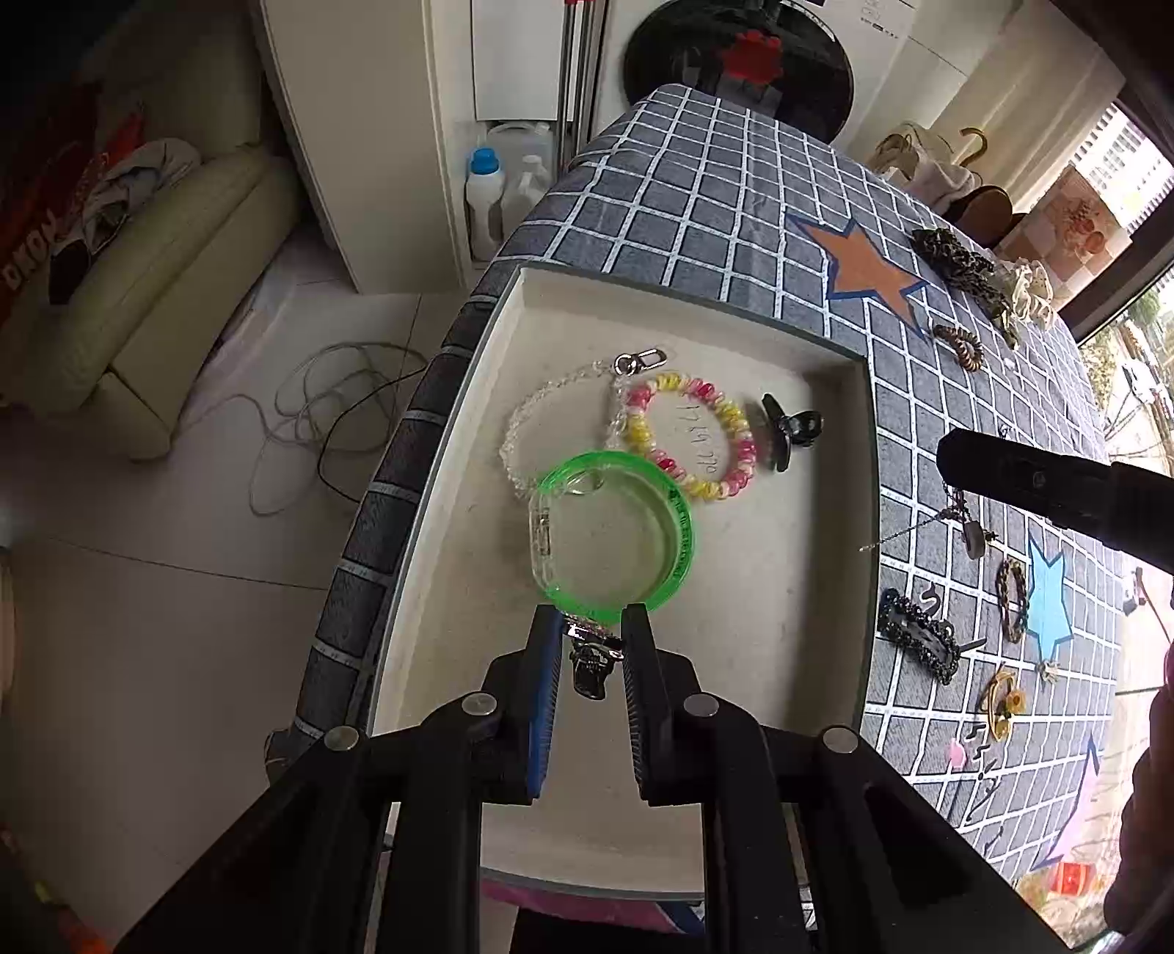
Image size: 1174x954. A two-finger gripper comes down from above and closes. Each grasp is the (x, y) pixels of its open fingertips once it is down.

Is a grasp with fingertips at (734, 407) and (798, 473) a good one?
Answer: No

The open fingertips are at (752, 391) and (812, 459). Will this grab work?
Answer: Yes

